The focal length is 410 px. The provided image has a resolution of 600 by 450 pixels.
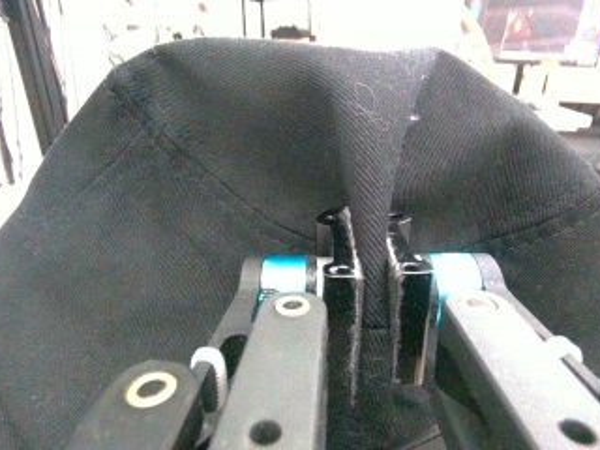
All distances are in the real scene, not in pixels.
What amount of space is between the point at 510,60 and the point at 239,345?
191.2 centimetres

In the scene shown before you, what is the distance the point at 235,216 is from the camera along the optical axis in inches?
5.90

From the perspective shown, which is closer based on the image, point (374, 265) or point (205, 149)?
point (374, 265)

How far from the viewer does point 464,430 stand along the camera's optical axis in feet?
0.22

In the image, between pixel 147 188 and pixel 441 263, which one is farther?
pixel 147 188

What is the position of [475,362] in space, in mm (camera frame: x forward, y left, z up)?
(59, -26, -20)

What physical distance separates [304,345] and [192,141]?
111mm

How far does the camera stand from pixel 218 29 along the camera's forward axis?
320.4 centimetres

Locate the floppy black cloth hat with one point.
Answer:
[295, 169]

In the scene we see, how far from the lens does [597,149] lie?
224.0 centimetres

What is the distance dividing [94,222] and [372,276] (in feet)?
0.40

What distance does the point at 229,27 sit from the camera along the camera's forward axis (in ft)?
10.41

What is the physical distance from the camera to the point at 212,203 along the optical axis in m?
0.15

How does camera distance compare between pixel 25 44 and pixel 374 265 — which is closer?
pixel 374 265

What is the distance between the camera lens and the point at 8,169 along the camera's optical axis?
134.2 centimetres

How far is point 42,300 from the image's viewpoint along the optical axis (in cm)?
16.2

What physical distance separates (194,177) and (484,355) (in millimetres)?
122

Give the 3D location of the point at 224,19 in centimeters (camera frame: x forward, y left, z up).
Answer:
(316.2, 58.4, 158.9)
